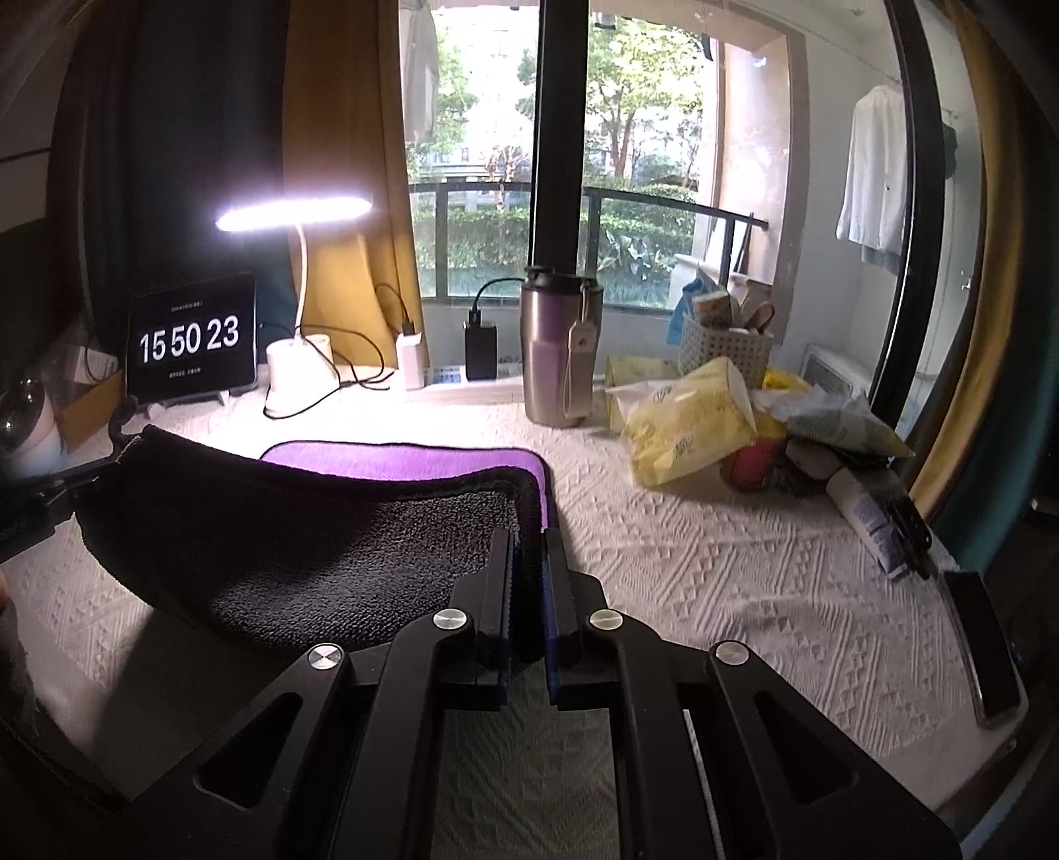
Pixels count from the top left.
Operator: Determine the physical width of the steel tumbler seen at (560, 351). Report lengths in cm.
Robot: That'd be about 8.1 cm.
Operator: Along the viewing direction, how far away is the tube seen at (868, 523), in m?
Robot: 0.260 m from the camera.
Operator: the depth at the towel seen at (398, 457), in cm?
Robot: Close to 38.2 cm.
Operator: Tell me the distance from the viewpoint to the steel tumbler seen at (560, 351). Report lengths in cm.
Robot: Looks like 40.0 cm.
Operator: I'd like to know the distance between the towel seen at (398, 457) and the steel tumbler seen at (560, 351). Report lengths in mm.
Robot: Best guess: 190 mm.
